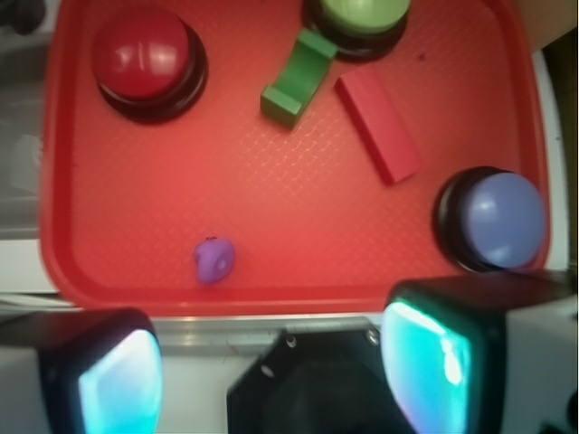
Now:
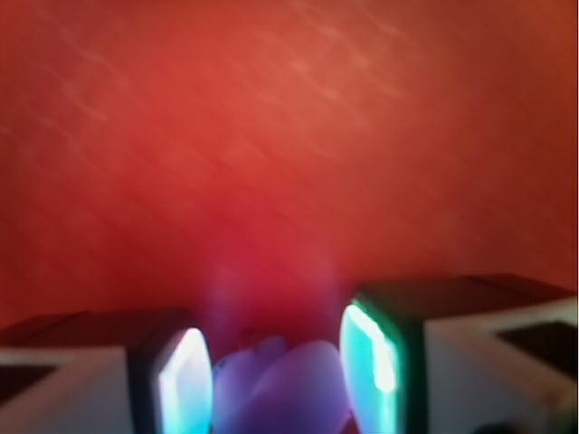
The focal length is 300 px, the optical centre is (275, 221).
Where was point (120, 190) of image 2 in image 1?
[164, 205]
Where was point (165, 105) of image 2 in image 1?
[180, 183]
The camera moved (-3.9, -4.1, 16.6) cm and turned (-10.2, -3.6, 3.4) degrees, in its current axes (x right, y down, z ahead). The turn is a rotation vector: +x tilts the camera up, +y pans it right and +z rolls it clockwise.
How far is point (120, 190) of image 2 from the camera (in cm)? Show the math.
In image 1: (164, 205)
Lens distortion: small
Without the rotation = (164, 205) rotated by (10.2, 3.6, -3.4) degrees = (180, 157)
Parallax in x = 180 − 120 = 60 px
Pixels from centre = 180 − 275 = -95 px
Depth = (focal length × move right − pixels from centre × move ahead) / parallax = (300 × (-3.9) − (-95) × 16.6) / 60 = (-1170 − (-1577)) / 60 = 407 / 60 = 6.8 cm
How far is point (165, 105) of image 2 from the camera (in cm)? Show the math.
In image 1: (180, 183)
Lens distortion: small
Without the rotation = (180, 183) rotated by (10.2, 3.6, -3.4) degrees = (194, 134)
Parallax in x = 194 − 165 = 29 px
Pixels from centre = 194 − 275 = -81 px
Depth = (focal length × move right − pixels from centre × move ahead) / parallax = (300 × (-3.9) − (-81) × 16.6) / 29 = (-1170 − (-1344.6)) / 29 = 174.6 / 29 = 6.0 cm
